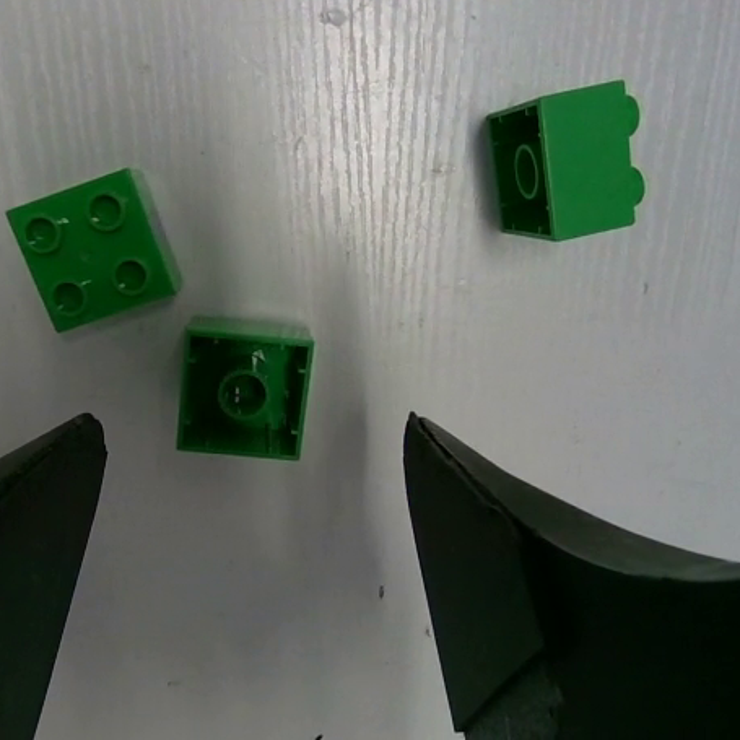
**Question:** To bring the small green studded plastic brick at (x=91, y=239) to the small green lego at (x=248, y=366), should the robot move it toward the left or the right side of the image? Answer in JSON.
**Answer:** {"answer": "right"}

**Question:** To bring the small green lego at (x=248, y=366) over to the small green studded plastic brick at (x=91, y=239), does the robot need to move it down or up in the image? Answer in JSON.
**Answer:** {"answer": "up"}

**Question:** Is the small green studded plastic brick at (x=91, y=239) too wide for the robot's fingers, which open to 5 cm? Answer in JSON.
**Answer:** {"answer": false}

